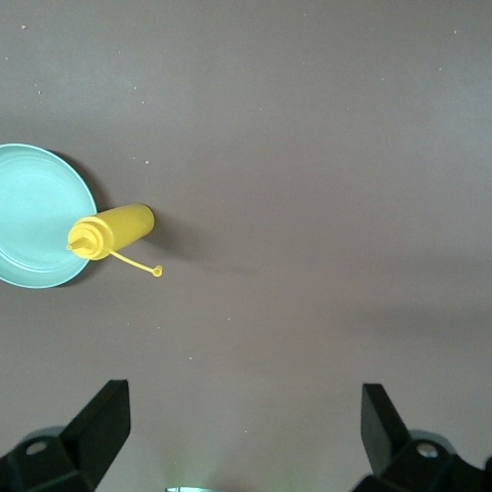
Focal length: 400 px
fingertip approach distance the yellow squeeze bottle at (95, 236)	0.254 m
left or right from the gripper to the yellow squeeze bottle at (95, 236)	left
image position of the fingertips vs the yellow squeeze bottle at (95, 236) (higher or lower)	lower
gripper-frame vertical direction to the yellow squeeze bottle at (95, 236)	up
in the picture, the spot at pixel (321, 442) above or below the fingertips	below
